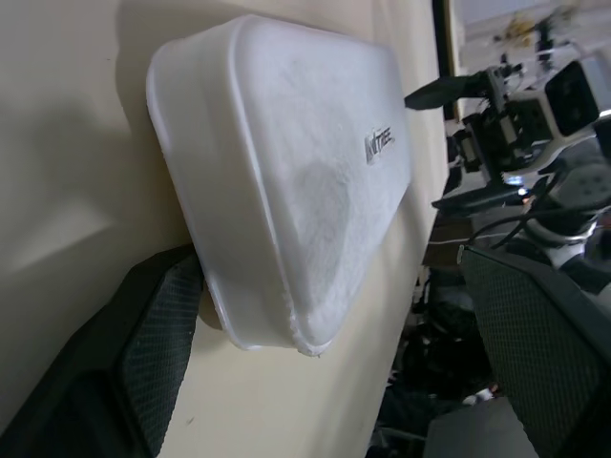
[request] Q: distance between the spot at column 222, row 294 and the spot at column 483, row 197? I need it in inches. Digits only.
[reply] 9
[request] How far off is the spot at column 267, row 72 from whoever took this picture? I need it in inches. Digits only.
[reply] 3
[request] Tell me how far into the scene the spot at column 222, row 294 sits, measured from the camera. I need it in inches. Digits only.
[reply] 3
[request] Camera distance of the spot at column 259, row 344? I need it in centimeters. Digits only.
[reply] 9
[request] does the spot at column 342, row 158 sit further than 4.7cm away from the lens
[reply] Yep
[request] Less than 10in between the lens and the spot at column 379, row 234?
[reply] Yep
